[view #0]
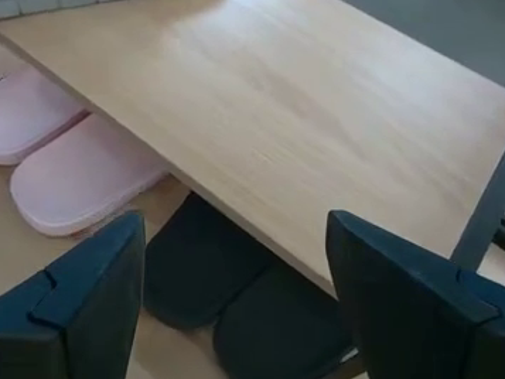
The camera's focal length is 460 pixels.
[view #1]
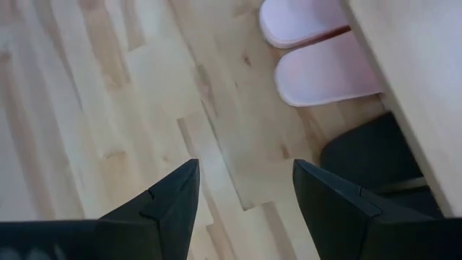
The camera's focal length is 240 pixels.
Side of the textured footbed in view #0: left.
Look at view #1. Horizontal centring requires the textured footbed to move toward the left.
